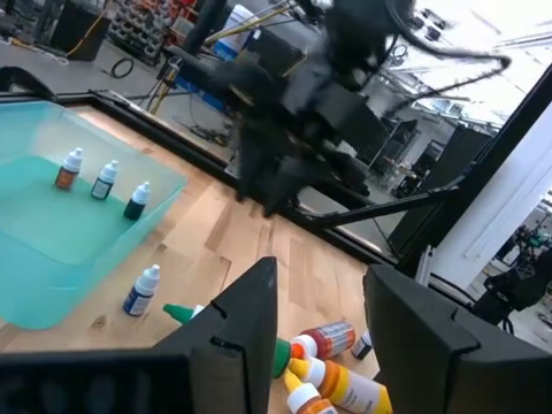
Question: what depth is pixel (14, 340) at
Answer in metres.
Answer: About 0.26 m from the camera.

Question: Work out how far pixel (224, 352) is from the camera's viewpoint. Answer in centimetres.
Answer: Estimated at 6 cm.

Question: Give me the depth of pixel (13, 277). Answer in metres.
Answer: Its depth is about 0.26 m.

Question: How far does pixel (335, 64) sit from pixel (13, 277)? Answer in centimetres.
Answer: Approximately 29 cm.

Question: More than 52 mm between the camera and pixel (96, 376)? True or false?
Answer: false

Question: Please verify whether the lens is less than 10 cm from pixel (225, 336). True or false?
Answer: true

